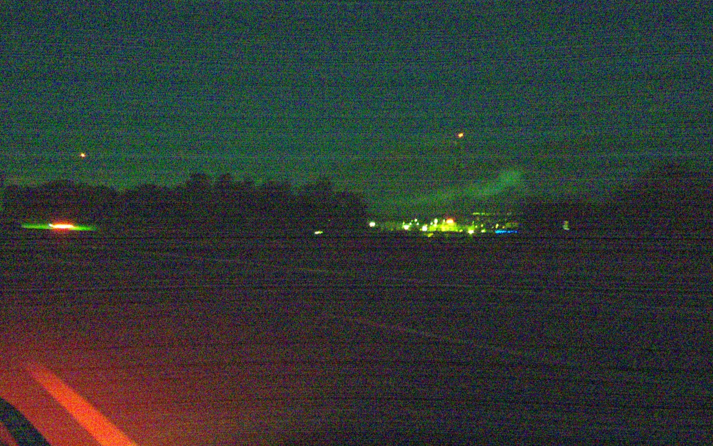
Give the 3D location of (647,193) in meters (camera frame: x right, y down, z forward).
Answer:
(18.71, -1.86, 27.16)

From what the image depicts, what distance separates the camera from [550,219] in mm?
34452

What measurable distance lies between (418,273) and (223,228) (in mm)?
53561

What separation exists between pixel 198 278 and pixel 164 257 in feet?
30.7

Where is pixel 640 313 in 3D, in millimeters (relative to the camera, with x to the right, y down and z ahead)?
(4533, 1406, 6795)

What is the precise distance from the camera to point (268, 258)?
54.6ft

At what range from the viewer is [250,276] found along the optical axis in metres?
12.1

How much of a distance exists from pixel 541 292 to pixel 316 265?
309 inches

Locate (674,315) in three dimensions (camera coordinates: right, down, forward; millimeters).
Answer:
(4988, 1411, 6683)

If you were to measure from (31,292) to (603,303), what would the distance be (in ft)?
40.1

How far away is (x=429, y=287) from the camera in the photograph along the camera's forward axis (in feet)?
31.8

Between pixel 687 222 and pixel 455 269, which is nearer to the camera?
pixel 455 269

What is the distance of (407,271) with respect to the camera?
12271 millimetres

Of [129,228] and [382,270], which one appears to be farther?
[129,228]

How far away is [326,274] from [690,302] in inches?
333

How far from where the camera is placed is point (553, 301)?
25.6ft

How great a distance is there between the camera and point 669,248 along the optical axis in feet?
73.8

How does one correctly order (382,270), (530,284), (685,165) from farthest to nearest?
(685,165), (382,270), (530,284)

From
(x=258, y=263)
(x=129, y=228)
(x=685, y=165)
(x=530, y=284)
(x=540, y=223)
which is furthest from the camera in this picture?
(x=129, y=228)

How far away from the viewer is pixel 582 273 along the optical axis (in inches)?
371

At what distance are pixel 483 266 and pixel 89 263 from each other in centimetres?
1549

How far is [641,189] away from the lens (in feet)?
91.3

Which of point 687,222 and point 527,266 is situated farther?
point 687,222
